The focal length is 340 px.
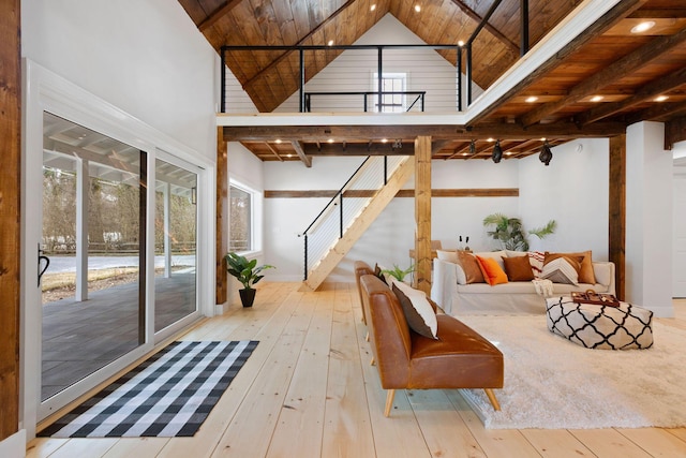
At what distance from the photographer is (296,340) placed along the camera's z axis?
373cm

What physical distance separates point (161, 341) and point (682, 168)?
27.0ft

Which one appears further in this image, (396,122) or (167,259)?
(396,122)

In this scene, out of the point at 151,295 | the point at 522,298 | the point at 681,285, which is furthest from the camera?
the point at 681,285

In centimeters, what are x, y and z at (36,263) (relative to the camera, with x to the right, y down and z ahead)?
(-181, 20, 203)

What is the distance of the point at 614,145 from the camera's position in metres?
5.11

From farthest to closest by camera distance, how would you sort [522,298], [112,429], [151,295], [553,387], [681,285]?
[681,285] > [522,298] > [151,295] > [553,387] > [112,429]

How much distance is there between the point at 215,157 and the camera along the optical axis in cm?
491

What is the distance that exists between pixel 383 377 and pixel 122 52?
3202 millimetres

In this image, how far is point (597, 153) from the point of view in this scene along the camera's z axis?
5738 mm

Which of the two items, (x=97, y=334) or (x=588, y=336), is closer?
(x=97, y=334)

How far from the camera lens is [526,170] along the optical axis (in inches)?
307

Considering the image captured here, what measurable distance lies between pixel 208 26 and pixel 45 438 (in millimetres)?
4488

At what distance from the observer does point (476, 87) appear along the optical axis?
308 inches

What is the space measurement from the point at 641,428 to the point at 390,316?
1.67 metres

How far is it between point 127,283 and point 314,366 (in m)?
1.85

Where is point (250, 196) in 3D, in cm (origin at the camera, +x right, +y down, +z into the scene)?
(-208, -72, 771)

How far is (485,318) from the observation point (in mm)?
4574

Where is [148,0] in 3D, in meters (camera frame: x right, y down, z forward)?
(-1.79, -2.10, 3.16)

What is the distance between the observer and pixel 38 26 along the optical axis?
201 centimetres

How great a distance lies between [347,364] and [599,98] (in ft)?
13.6

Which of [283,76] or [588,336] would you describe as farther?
[283,76]

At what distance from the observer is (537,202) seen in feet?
24.4
